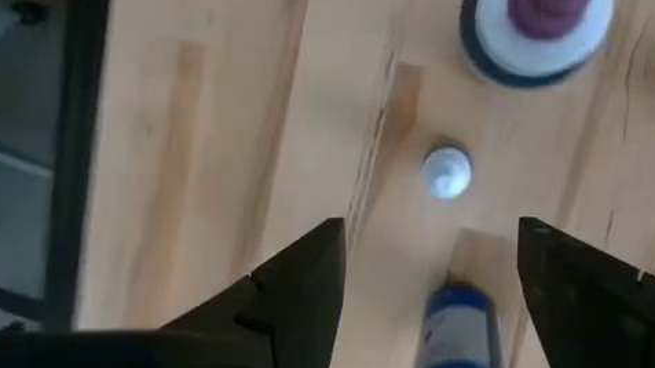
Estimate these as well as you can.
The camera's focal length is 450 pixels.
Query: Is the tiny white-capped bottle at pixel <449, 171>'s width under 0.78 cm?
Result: no
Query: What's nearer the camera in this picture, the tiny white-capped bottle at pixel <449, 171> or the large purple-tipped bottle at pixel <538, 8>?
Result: large purple-tipped bottle
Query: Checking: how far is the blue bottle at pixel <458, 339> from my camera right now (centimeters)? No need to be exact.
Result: 16
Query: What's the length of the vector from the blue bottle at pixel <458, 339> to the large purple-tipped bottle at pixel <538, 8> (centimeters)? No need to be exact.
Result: 12
